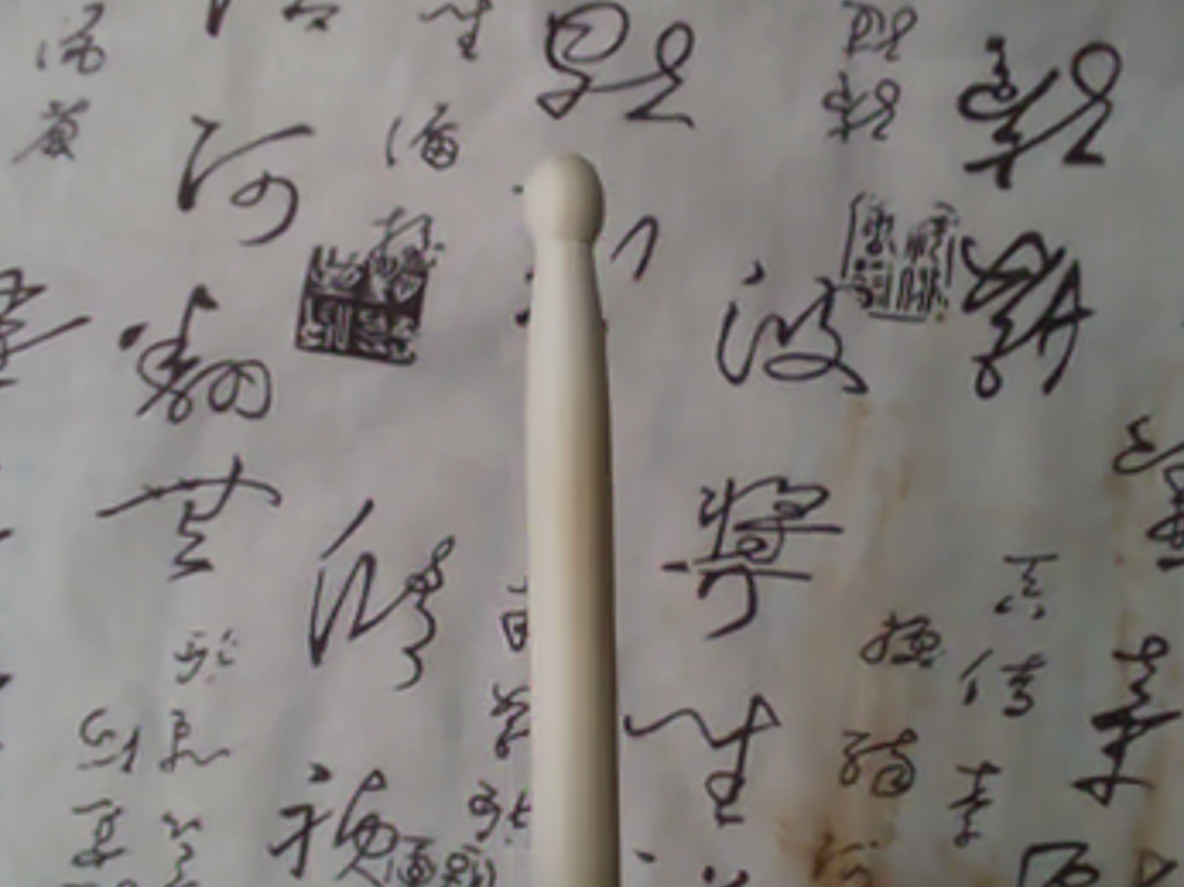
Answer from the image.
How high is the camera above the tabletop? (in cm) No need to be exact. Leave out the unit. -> 39
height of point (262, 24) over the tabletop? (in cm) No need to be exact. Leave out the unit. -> 0
